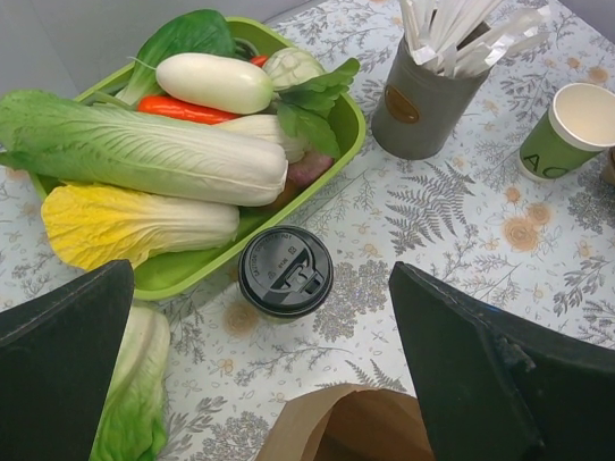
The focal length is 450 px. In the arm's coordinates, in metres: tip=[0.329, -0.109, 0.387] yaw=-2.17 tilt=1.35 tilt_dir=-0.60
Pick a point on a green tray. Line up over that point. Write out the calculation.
Green tray: pixel (165, 276)
Going straight down, the gripper lands at: (256, 391)
Offset right in the image ≈ -0.107 m
Offset up in the image ≈ 0.123 m
Image right, in the arm's axes = (cos(yaw), sin(yaw)) = (cos(-2.17), sin(-2.17)) = (-0.564, -0.826)
Image up, in the arm's axes = (-sin(yaw), cos(yaw)) = (0.826, -0.564)
Move = offset right * image right + offset up * image up = -0.107 * (-0.564, -0.826) + 0.123 * (0.826, -0.564) = (0.162, 0.019) m
Goal = tip + move = (0.329, -0.109) + (0.162, 0.019) = (0.491, -0.090) m
Distance to move = sqrt(0.162^2 + 0.019^2) = 0.163 m
Lined up to begin with (within 0.02 m)? 0.163 >= 0.02, so no
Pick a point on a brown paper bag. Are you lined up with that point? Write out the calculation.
Brown paper bag: pixel (309, 453)
Going straight down, the gripper lands at: (256, 391)
Offset right in the image ≈ 0.021 m
Offset up in the image ≈ -0.054 m
Image right, in the arm's axes = (cos(yaw), sin(yaw)) = (cos(-2.17), sin(-2.17)) = (-0.564, -0.826)
Image up, in the arm's axes = (-sin(yaw), cos(yaw)) = (0.826, -0.564)
Move = offset right * image right + offset up * image up = 0.021 * (-0.564, -0.826) + (-0.054) * (0.826, -0.564) = (-0.056, 0.013) m
Goal = tip + move = (0.329, -0.109) + (-0.056, 0.013) = (0.273, -0.096) m
Distance to move = sqrt((-0.056)^2 + 0.013^2) = 0.057 m
Lined up (within 0.02 m)? 0.057 >= 0.02, so no
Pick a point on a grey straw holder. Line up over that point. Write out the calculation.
Grey straw holder: pixel (422, 106)
Going straight down, the gripper lands at: (256, 391)
Offset right in the image ≈ 0.185 m
Offset up in the image ≈ 0.296 m
Image right, in the arm's axes = (cos(yaw), sin(yaw)) = (cos(-2.17), sin(-2.17)) = (-0.564, -0.826)
Image up, in the arm's axes = (-sin(yaw), cos(yaw)) = (0.826, -0.564)
Move = offset right * image right + offset up * image up = 0.185 * (-0.564, -0.826) + 0.296 * (0.826, -0.564) = (0.140, -0.320) m
Goal = tip + move = (0.329, -0.109) + (0.140, -0.320) = (0.469, -0.429) m
Distance to move = sqrt(0.140^2 + (-0.320)^2) = 0.349 m
Lined up to begin with (within 0.02 m)? 0.349 >= 0.02, so no
